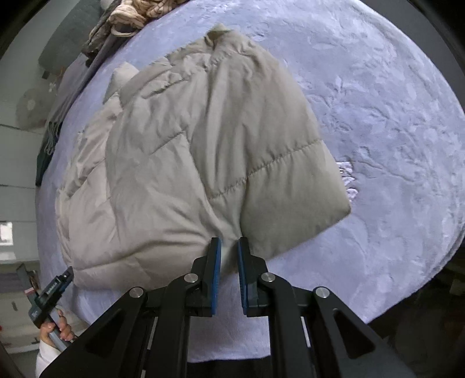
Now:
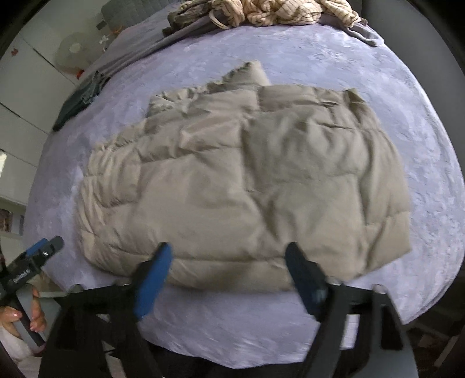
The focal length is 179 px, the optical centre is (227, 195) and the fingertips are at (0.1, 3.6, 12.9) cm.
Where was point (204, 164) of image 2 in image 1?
[89, 185]
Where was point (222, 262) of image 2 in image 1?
[102, 265]
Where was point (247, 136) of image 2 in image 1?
[104, 148]
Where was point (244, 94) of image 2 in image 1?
[108, 105]
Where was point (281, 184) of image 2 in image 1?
[119, 183]
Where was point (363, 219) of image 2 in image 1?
[203, 191]
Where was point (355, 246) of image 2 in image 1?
[199, 230]
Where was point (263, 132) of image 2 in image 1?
[111, 137]
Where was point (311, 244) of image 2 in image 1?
[138, 240]
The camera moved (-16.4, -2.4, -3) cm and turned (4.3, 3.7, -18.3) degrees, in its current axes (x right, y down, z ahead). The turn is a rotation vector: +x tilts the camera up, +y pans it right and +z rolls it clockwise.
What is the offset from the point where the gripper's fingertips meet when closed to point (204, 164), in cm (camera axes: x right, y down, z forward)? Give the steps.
Same point in image 1: (89, 185)
Lens distortion: too large to triangulate
Depth by eye ≈ 21.0 cm
Right of the camera = (x - centre x) * depth / focal length = (204 - 227) * 21.0 / 179 = -2.7 cm
Down from the camera = (y - centre y) * depth / focal length = (164 - 195) * 21.0 / 179 = -3.6 cm
From the fingertips = (right, down, depth) - fingertips = (-2.7, -3.6, 21.0) - (0.1, 3.6, 12.9) = (-2.8, -7.2, 8.1) cm
Between the fingers? no
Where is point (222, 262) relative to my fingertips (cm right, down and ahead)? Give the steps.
Same point in image 1: (102, 265)
Lens distortion: too large to triangulate
Depth by eye ≈ 18.0 cm
Right of the camera ≈ -0.5 cm
Down from the camera ≈ 7.0 cm
From the fingertips = (right, down, depth) - fingertips = (-0.5, 7.0, 18.0) - (0.1, 3.6, 12.9) = (-0.6, 3.4, 5.1) cm
Between the fingers? no
